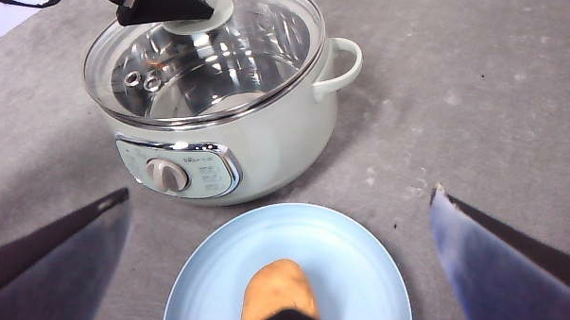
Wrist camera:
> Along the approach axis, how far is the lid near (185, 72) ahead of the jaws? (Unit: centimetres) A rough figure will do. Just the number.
40
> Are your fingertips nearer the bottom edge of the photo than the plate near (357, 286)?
no
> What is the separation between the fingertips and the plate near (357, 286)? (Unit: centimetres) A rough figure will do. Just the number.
27
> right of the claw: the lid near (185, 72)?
no
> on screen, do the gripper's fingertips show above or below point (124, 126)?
below
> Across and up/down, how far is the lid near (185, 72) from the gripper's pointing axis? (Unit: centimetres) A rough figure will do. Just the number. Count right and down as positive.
-12, 7
